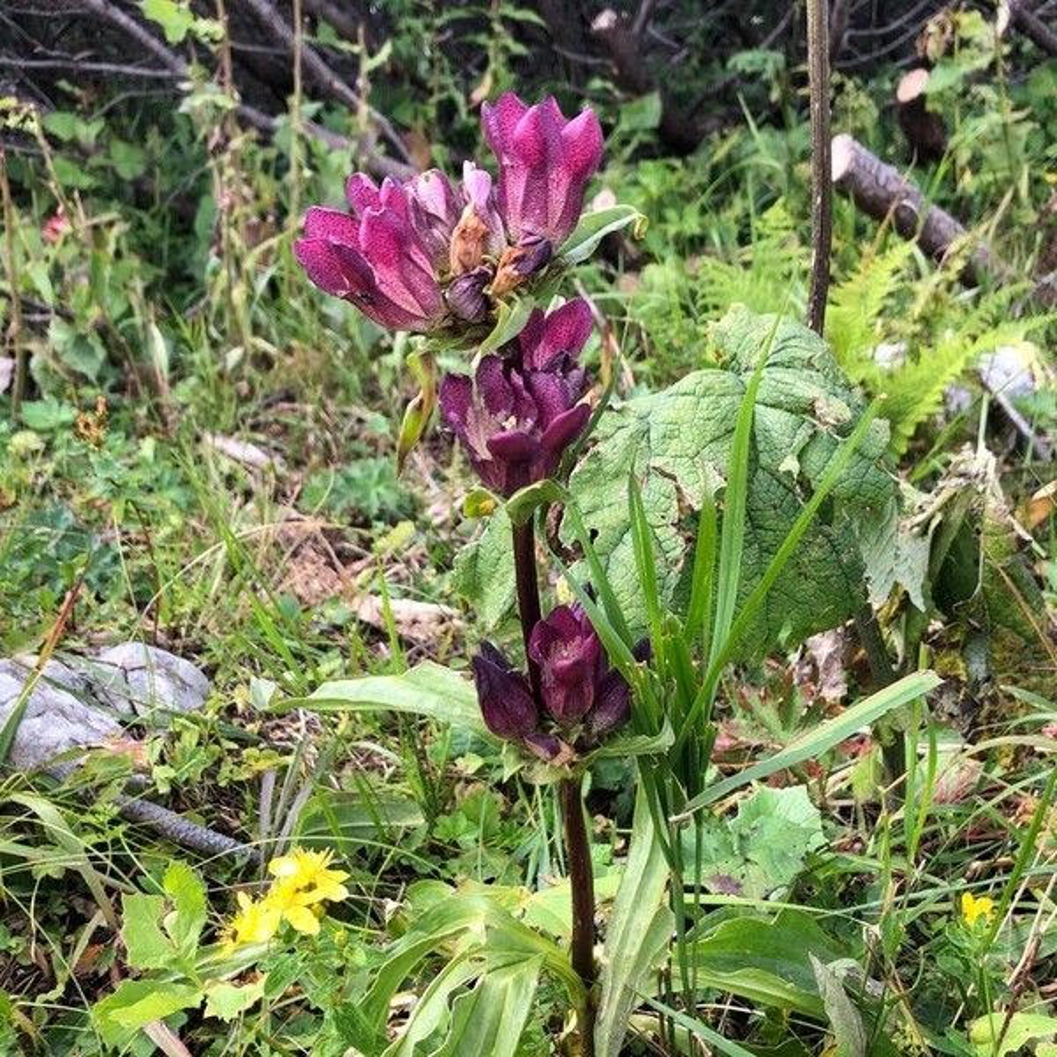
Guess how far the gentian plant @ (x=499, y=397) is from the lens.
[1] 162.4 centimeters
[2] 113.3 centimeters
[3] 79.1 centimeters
[3] 79.1 centimeters

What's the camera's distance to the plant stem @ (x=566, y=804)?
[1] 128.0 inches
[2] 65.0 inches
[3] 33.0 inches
[3] 33.0 inches

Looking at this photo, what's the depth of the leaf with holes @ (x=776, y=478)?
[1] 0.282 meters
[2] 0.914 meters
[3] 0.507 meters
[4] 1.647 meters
[2] 0.914 meters

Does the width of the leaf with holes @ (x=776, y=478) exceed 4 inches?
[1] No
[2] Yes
[2] Yes

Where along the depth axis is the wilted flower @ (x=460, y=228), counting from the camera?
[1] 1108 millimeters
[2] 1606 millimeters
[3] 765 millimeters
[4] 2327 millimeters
[3] 765 millimeters

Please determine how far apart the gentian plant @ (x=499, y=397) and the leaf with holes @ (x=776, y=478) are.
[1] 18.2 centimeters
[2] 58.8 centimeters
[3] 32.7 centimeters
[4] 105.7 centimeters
[1] 18.2 centimeters

